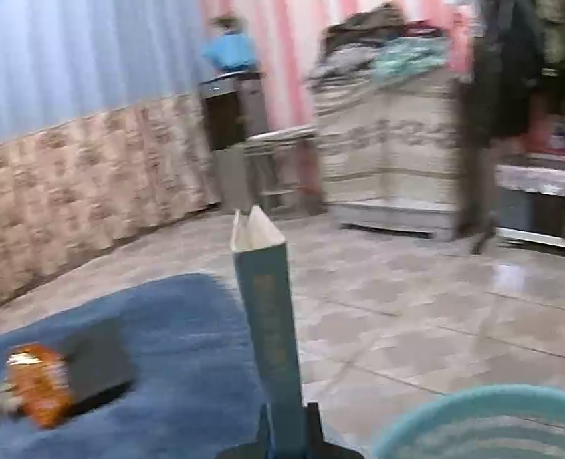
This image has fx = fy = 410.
| further back: pixel <446, 261> or pixel <90, 149> | pixel <90, 149> |
| pixel <458, 210> z-depth (m) | 1.93 |
| pixel <186, 84> camera range (m) | 2.99 |
| pixel <263, 53>–pixel <446, 261> distance (m) | 2.04 |
| pixel <386, 133> distance from viewpoint (m) | 1.96 |
